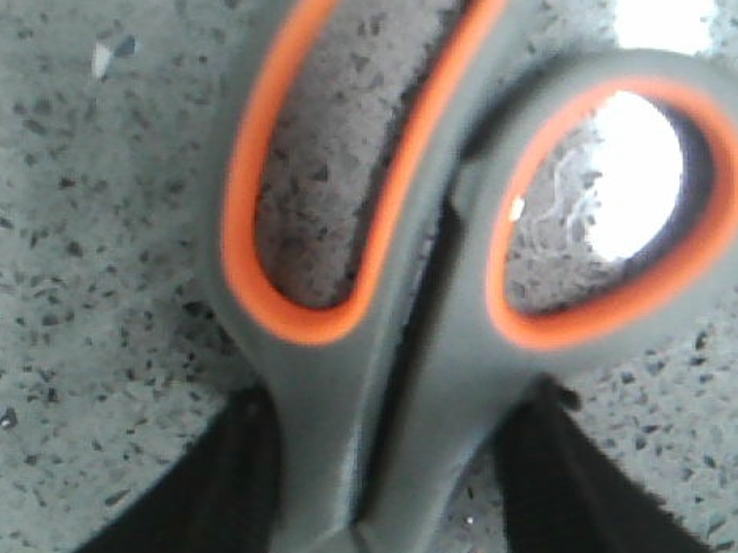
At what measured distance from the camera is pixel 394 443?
0.383 ft

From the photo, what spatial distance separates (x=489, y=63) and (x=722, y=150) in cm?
3.7

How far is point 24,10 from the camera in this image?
12.1 cm

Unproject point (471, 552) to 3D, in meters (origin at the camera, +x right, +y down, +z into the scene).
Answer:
(0.017, 0.047, 0.135)

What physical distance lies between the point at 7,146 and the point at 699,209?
11.0cm

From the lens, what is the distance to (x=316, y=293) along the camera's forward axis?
12.7 cm

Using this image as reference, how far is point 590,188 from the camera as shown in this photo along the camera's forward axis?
12.0 centimetres

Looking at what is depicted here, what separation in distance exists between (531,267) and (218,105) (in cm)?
5.6

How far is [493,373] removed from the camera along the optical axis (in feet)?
0.375

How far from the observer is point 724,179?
0.115 meters

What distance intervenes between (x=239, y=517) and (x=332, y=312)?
0.109 ft

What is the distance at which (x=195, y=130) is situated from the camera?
4.84 inches

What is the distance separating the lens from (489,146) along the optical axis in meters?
0.109

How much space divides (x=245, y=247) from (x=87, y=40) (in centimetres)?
4.1

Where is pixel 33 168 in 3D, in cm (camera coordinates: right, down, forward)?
(-5.3, -1.7, 12.7)

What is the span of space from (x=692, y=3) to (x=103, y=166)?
0.094m

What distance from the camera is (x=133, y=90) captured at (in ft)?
0.402

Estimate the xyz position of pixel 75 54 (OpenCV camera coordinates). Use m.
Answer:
(-0.046, -0.035, 0.122)
